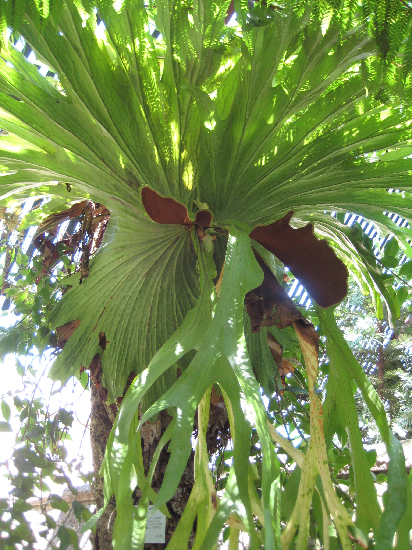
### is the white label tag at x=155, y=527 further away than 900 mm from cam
yes

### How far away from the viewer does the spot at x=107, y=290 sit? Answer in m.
1.482 m

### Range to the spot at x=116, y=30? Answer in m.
1.175 m

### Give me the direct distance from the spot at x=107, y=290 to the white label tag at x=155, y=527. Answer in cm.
57.6 cm

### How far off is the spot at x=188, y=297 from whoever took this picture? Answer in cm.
151.2 cm

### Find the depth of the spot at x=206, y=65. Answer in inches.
48.9 in

